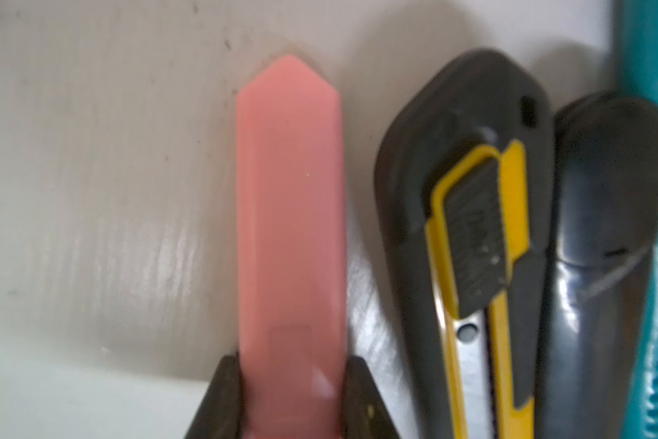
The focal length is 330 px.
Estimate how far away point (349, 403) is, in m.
0.077
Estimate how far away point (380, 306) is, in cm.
9.2
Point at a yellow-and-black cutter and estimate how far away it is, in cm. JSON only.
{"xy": [466, 150], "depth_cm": 6.3}
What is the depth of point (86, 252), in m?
0.084
